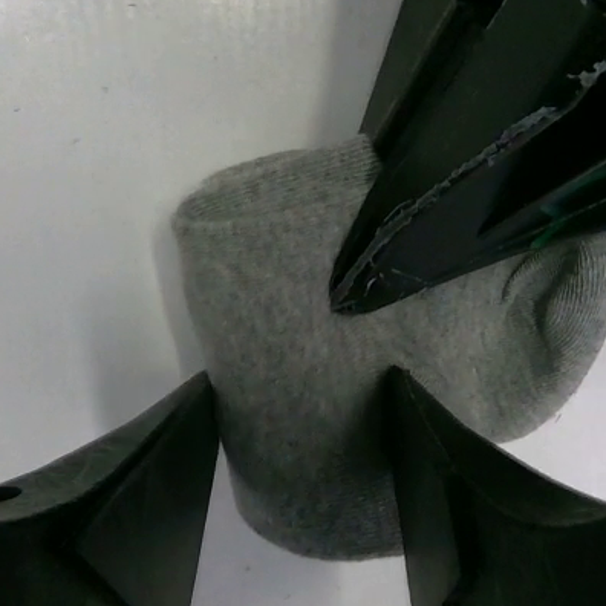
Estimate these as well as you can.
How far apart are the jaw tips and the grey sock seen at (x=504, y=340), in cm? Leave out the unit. 5.1
